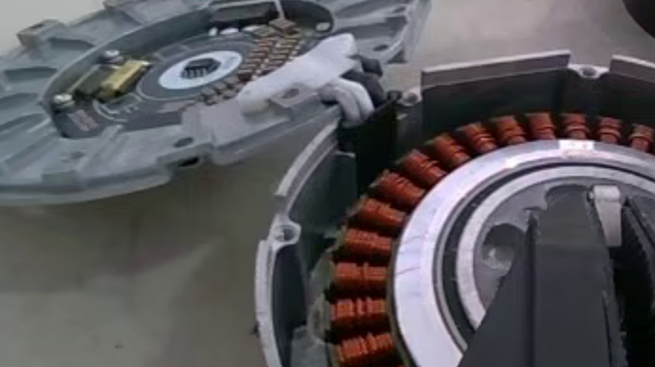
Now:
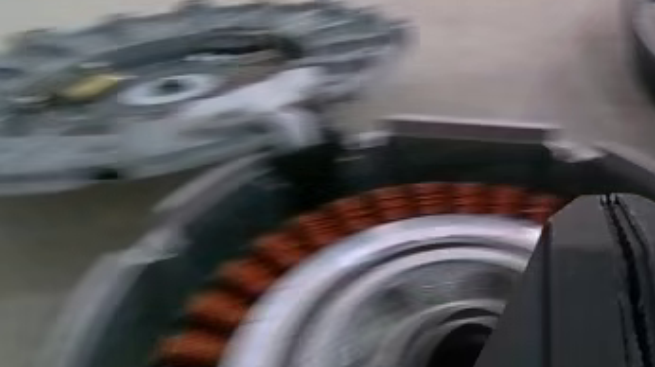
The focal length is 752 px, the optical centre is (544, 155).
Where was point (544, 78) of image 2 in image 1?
[543, 13]
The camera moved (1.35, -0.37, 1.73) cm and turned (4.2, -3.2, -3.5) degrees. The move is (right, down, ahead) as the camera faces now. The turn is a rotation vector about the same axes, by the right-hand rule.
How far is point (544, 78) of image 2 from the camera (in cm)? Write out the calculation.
Match in image 1: (543, 13)
Lens distortion: small
With the camera's turn undone = (543, 13) rotated by (-4.2, 3.2, 3.5) degrees = (592, 71)
Parallax in x = 592 - 544 = 48 px
Pixels from centre = 592 - 544 = 48 px
Depth = (focal length * move right - pixels from centre * move ahead) / parallax = (752 * 1.35 - 48 * 1.73) / 48 = (1015.2 - 83.04) / 48 = 932.16 / 48 = 19.4 cm
